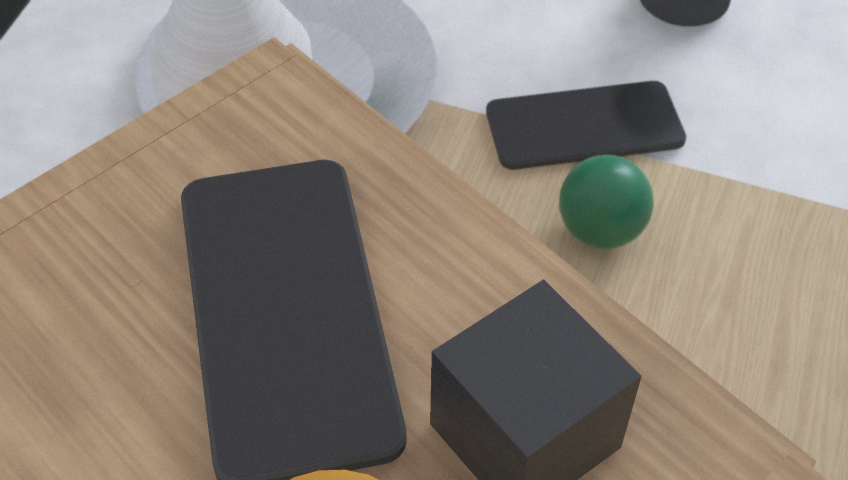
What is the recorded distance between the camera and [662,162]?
915mm

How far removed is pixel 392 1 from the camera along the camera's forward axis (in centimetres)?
100.0

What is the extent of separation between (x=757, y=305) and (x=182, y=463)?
516 mm

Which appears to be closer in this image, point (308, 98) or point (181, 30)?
point (308, 98)

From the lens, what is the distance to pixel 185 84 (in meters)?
0.622

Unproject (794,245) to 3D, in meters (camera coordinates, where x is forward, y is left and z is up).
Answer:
(0.866, -0.268, -0.004)

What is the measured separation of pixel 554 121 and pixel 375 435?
0.541 m

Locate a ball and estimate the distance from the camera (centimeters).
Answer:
[606, 201], 81.4 centimeters

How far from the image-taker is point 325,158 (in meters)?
0.519

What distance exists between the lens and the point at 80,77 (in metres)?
0.968

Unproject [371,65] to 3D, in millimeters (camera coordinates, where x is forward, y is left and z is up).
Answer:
(972, 43, 142)

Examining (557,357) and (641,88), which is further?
(641,88)

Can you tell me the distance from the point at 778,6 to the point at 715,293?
31.9 cm

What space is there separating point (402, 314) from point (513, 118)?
1.590 feet

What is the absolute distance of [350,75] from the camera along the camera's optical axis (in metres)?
0.964

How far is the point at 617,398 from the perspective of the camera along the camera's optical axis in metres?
0.394

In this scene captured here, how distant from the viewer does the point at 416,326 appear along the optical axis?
1.526 feet

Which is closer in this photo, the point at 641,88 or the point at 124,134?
the point at 124,134
